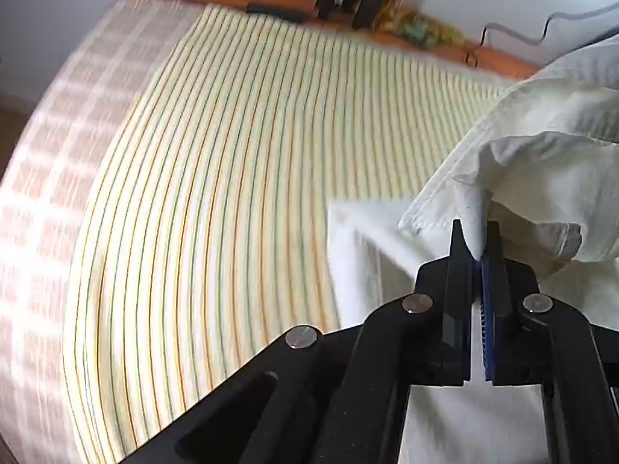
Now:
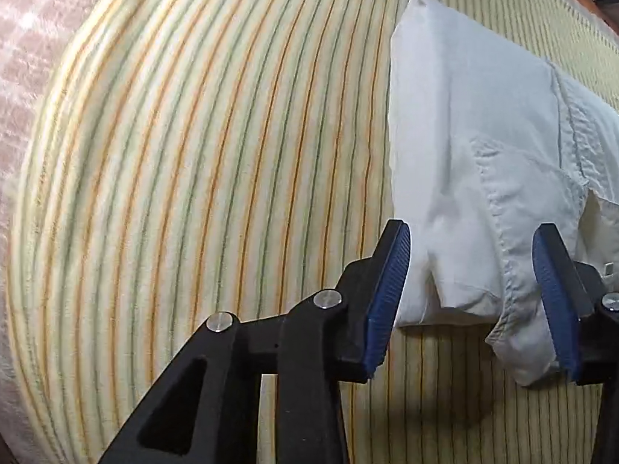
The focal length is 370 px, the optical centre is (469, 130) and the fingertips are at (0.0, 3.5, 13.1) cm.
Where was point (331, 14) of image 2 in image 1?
[263, 247]
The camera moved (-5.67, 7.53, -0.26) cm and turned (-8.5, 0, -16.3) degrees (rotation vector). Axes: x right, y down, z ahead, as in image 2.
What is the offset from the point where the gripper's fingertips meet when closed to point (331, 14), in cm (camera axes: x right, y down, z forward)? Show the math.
In image 1: (263, 247)
Lens distortion: too large to triangulate
Estimated depth ≈ 20.8 cm
Right of the camera ≈ -8.5 cm
Down from the camera ≈ -7.2 cm
Offset = (right, down, depth) - fingertips = (-8.5, -7.2, 20.8) - (0.0, 3.5, 13.1) = (-8.5, -10.7, 7.7) cm
Is that point where the fingertips would close? no
